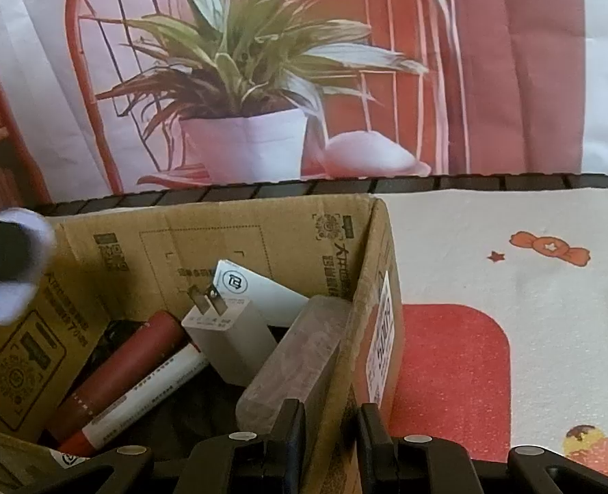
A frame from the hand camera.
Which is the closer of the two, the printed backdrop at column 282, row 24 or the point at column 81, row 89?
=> printed backdrop at column 282, row 24
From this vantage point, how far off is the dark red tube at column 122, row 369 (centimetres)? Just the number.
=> 27.8
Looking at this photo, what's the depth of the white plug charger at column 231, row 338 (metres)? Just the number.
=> 0.248
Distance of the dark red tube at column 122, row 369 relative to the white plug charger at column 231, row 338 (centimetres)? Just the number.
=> 8.0
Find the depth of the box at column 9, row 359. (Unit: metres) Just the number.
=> 0.251
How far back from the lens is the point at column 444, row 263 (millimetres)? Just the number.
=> 355
